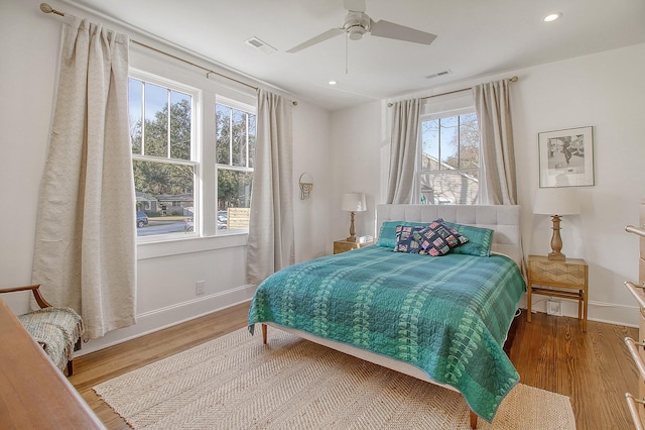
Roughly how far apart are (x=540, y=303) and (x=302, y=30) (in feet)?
12.3

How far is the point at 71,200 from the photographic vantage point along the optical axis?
7.95 ft

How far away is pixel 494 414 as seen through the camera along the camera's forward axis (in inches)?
61.8

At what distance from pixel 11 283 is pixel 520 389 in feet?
11.7

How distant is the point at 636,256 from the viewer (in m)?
3.06

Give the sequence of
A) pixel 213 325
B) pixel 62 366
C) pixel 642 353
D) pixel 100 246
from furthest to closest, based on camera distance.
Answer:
pixel 213 325
pixel 100 246
pixel 62 366
pixel 642 353

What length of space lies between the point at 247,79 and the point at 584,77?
3718 millimetres

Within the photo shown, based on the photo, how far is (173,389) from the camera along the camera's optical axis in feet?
6.74

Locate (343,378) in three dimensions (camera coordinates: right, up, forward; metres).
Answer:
(0.14, -1.14, 2.19)

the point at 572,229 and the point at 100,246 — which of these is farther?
the point at 572,229

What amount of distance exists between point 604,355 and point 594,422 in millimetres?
1040

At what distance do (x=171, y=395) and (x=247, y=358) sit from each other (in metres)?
0.59

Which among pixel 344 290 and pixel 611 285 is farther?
pixel 611 285

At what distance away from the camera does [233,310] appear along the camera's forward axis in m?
3.60

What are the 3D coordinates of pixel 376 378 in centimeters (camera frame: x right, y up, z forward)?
(38, -114, 219)

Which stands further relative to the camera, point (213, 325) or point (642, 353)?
point (213, 325)

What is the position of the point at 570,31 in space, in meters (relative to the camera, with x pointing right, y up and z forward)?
(2.22, 1.63, 2.79)

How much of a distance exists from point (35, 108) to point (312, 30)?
7.44 feet

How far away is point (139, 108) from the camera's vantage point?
301 cm

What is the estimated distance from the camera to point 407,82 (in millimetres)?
3971

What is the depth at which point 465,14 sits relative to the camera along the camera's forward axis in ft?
8.30

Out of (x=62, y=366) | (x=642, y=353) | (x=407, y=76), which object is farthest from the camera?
(x=407, y=76)

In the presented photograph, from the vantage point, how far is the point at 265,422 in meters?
1.75
